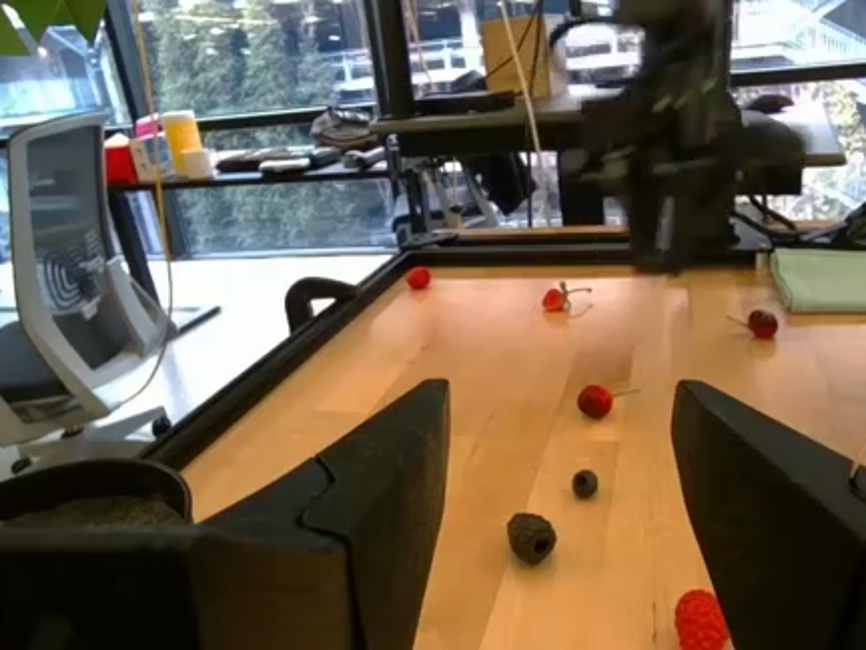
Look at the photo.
> Work out how the tool tip must move in its own frame to touch the plant pot at column 41, row 490.
Left by 0.210 m, down by 0.117 m, forward by 0.133 m.
> Teleop check — nudging the hand 0.69 m forward, would it still be short of the red berry at column 596, row 398?
No.
> Left or right of the claw is the red berry at column 596, row 398?
Right.
